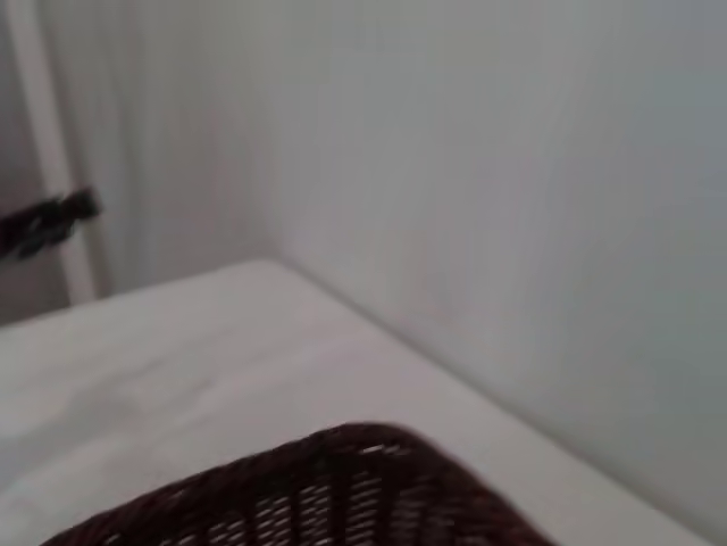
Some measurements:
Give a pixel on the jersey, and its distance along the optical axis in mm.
I'd need a view that shows the jersey, and this one doesn't.
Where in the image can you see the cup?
No cup in view, so I can't say.
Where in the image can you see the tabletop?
[170, 353]
